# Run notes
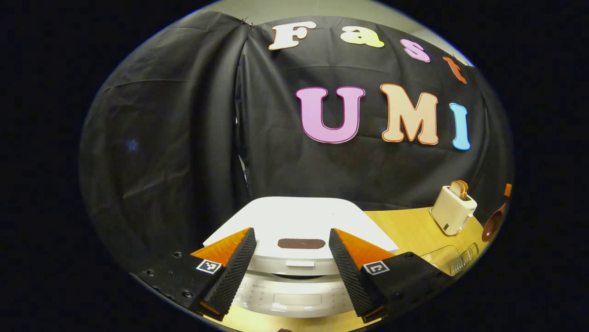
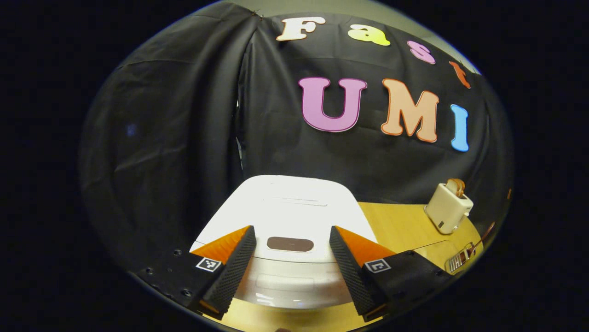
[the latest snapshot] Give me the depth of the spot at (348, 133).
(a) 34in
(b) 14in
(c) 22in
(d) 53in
c
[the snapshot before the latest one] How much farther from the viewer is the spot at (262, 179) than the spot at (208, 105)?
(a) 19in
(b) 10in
b
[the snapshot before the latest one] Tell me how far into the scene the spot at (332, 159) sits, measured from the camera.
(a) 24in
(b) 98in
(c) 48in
a
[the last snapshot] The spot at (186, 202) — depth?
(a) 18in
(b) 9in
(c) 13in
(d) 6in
a
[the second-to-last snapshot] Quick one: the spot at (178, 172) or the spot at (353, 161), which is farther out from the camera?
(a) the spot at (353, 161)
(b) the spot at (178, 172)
a
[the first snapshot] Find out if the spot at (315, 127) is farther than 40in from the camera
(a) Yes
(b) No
b
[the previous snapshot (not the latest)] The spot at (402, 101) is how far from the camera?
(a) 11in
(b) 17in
b
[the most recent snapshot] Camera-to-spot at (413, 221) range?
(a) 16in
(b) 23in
a
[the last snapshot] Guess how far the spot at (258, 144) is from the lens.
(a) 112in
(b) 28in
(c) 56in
b
